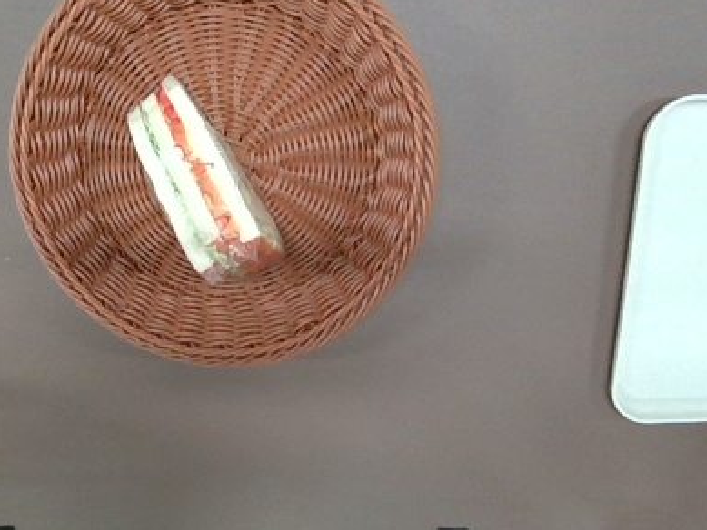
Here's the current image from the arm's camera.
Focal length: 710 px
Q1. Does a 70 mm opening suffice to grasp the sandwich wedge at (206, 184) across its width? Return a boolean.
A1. true

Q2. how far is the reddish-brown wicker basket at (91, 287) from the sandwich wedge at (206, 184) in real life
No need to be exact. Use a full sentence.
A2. The straight-line distance between the sandwich wedge at (206, 184) and the reddish-brown wicker basket at (91, 287) is 13 cm.

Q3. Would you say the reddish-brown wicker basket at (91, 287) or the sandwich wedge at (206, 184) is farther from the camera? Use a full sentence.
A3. Seen from the camera, of the reddish-brown wicker basket at (91, 287) and the sandwich wedge at (206, 184) the further one is the reddish-brown wicker basket.

